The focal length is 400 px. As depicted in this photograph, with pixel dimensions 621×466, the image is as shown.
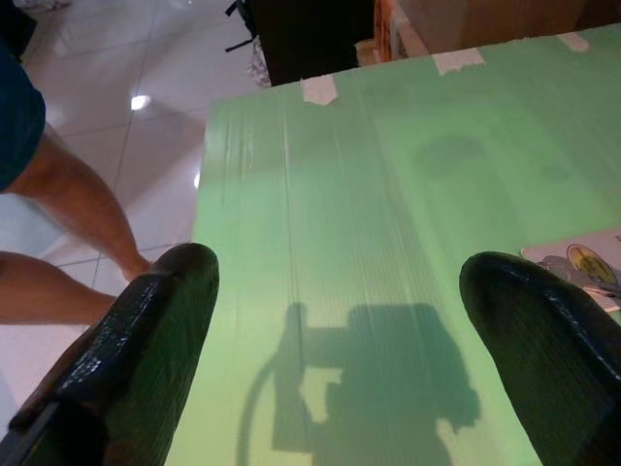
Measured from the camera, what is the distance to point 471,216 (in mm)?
285

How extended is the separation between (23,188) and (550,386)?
2.297 ft

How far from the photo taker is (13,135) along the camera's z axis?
1.616 ft

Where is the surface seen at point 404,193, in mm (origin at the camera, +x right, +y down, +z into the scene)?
(69, -30, 305)

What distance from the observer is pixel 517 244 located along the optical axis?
0.876 feet

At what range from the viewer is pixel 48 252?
1.026m

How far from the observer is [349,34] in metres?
0.843

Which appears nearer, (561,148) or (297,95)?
(561,148)

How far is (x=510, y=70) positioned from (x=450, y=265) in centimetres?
22.5

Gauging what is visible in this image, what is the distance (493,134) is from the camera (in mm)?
327

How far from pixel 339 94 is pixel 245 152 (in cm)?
11.1

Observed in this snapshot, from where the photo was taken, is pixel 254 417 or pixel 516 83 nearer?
pixel 254 417

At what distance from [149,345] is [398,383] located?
19.2 cm

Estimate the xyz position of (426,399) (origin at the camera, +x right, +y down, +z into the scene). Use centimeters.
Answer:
(6.2, 9.3, 22.0)

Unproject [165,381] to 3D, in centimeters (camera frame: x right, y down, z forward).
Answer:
(-2.7, 2.6, 7.0)

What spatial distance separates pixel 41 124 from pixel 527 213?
1.986ft

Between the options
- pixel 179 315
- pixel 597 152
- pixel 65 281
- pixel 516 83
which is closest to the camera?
pixel 179 315

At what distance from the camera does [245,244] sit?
11.86 inches

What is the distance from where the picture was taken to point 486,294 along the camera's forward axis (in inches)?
3.57

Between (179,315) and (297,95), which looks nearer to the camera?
(179,315)

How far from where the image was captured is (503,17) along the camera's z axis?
0.448 m

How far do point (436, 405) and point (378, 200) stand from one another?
14.9 cm

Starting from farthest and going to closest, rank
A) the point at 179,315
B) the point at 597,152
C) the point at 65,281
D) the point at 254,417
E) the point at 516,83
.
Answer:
the point at 65,281 > the point at 516,83 > the point at 597,152 > the point at 254,417 > the point at 179,315
